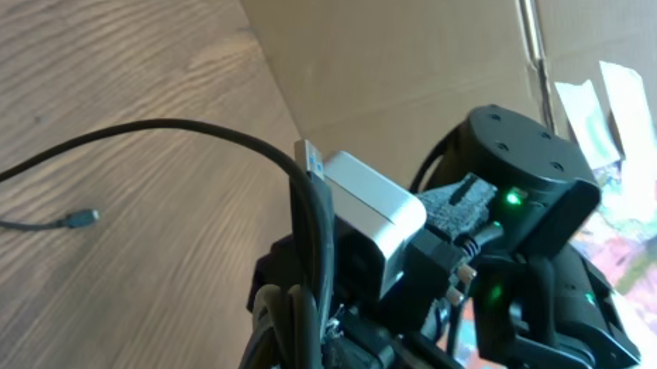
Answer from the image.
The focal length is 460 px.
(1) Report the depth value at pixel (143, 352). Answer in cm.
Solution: 41.1 cm
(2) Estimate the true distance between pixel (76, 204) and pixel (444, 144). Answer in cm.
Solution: 31.4 cm
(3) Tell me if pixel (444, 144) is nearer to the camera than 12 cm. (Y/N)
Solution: N
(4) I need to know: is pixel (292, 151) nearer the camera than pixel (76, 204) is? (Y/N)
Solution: N
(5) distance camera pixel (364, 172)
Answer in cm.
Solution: 15.4 cm
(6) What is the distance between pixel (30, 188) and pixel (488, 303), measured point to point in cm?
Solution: 34.0 cm
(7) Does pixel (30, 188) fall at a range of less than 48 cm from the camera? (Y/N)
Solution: Y
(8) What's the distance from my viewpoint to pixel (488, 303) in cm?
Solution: 26.1 cm
